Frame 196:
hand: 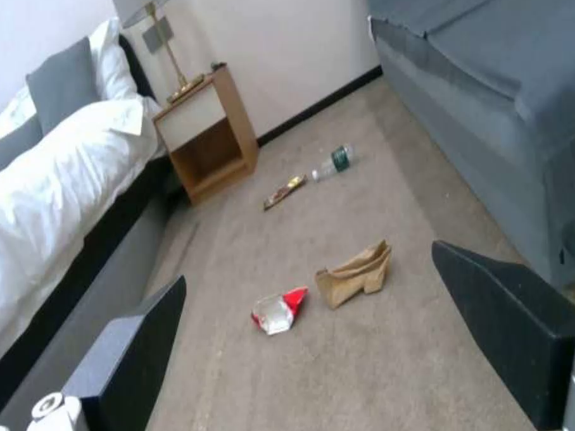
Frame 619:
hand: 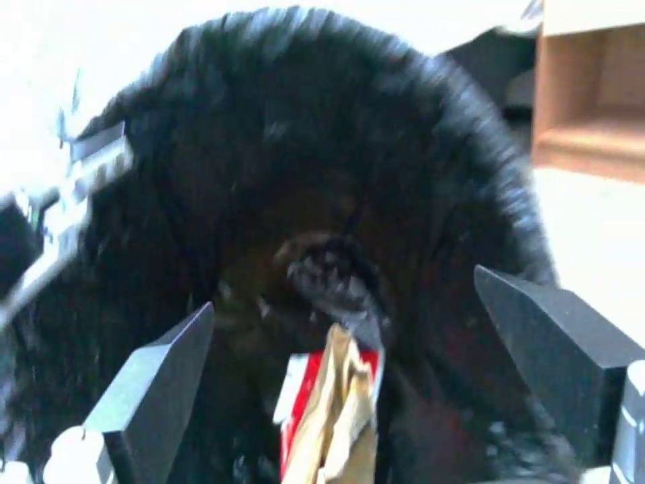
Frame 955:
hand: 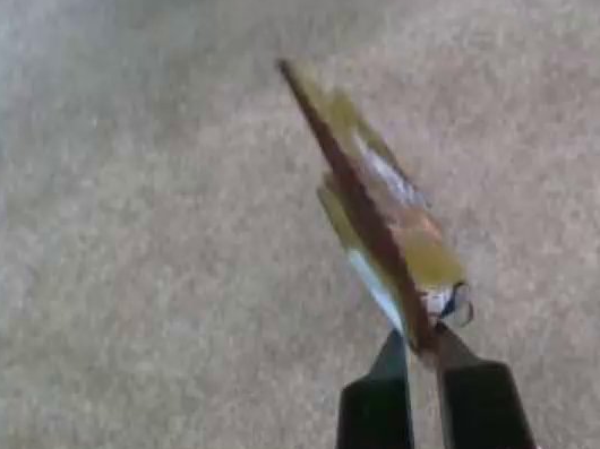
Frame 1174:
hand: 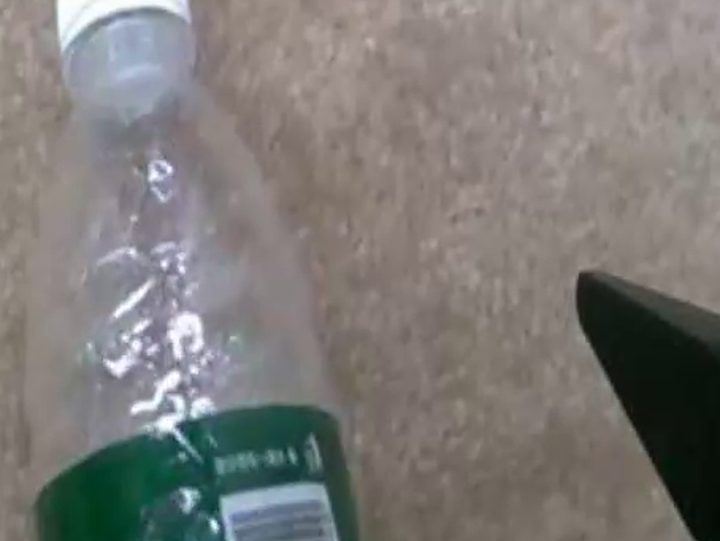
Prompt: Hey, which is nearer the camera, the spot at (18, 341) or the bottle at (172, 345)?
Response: bottle at (172, 345)

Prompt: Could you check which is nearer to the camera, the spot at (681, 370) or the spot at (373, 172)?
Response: spot at (681, 370)

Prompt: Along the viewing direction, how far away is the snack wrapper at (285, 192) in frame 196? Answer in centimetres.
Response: 131.2

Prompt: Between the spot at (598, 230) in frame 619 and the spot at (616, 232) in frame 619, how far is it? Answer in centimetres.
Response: 2.7

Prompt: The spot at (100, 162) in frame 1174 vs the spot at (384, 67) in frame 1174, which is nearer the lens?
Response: spot at (100, 162) in frame 1174

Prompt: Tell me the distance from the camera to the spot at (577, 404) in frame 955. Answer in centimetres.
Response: 21.9

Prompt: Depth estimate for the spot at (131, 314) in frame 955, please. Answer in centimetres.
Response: 30.9

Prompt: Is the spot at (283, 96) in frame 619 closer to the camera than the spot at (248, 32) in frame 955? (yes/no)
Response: yes

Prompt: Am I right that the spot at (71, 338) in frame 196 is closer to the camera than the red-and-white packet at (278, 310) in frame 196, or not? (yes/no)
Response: no

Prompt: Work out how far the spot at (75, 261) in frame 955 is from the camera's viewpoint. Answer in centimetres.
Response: 34.0

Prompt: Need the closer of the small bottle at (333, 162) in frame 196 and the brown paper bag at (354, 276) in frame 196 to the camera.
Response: brown paper bag

